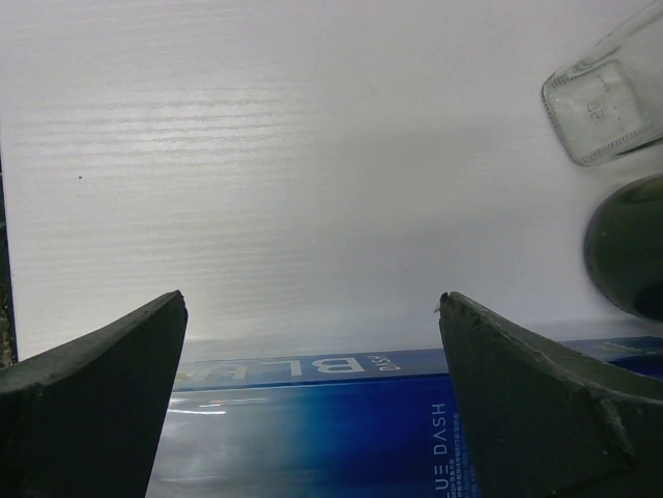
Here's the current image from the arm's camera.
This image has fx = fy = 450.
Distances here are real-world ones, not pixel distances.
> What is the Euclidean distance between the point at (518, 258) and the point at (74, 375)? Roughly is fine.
approximately 0.21 metres
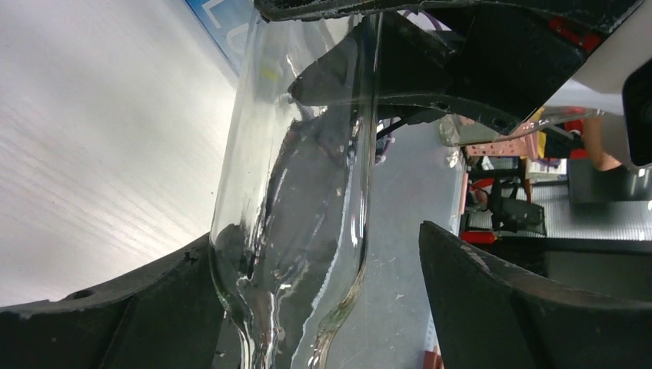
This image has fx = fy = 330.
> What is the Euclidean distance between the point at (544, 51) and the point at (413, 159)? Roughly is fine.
approximately 0.48 metres
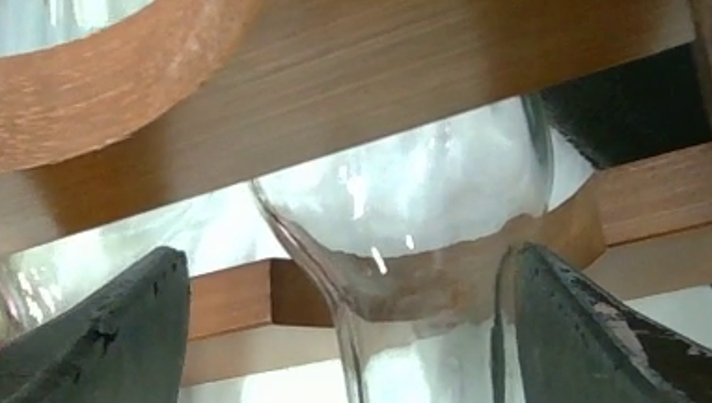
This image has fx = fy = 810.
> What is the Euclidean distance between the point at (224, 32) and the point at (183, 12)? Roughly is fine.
approximately 0.01 metres
